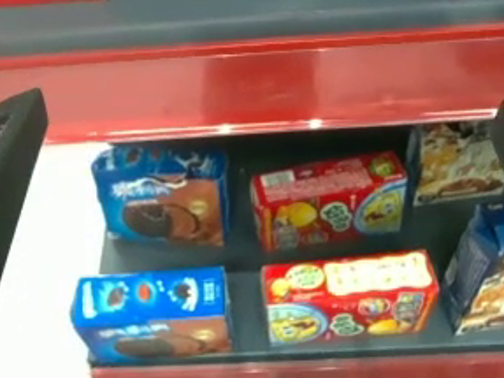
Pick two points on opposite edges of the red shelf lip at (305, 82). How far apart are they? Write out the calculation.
Actual size: about 3.9 cm
Edges: (303, 38), (308, 127)
Apparent size = sqrt((308 - 303)^2 + (127 - 38)^2) = 89 px
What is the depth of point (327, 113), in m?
0.245
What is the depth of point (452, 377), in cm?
55.8
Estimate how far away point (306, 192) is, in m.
0.578
